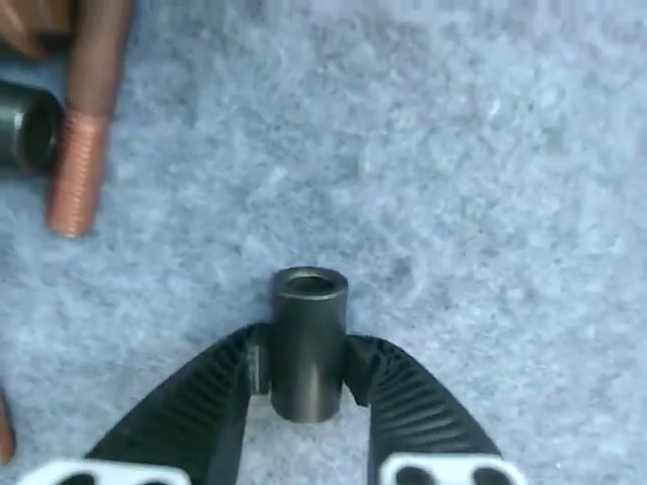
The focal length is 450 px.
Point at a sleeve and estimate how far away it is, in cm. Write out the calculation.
Pixel: (26, 122)
Endpoints: (32, 86), (32, 173)
Size in the image = 173 - 86 = 87 px
True size ~ 1.9 cm
Depth = focal length * true size / size in the image = 450 * 1.9 / 87 = 9.8 cm
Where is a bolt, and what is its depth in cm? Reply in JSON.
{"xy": [86, 130], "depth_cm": 10.6}
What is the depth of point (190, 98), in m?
0.110
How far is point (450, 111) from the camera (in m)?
0.112
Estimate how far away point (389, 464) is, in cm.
7.7
